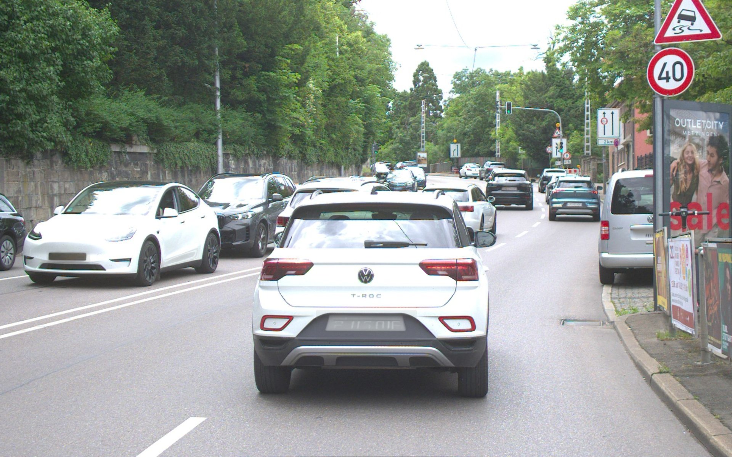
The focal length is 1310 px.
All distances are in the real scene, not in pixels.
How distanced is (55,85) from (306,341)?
897 inches

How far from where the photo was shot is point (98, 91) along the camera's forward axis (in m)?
33.7

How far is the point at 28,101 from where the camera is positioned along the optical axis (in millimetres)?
29810

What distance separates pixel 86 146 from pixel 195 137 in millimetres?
7811

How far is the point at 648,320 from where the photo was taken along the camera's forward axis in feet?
51.1

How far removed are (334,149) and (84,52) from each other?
33764mm

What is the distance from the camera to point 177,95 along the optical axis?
134ft

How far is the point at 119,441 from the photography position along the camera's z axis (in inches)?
322

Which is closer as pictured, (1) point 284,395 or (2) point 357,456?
(2) point 357,456

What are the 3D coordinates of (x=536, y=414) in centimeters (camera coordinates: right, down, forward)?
(123, 135, 933)

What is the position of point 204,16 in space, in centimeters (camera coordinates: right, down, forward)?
(-500, -647, 4098)

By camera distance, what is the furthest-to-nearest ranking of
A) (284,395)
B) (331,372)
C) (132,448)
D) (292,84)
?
1. (292,84)
2. (284,395)
3. (331,372)
4. (132,448)

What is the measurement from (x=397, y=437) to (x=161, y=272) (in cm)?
1240

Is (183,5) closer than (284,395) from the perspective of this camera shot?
No

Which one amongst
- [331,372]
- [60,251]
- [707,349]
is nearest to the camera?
[331,372]

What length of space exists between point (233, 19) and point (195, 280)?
23.3 meters

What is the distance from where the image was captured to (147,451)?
26.2ft

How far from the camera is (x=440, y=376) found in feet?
28.7

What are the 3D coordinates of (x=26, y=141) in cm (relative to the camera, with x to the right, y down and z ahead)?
(-772, -189, 2996)

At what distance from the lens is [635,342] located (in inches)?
541

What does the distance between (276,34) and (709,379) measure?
131 feet

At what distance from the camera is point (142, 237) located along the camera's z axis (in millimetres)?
19663
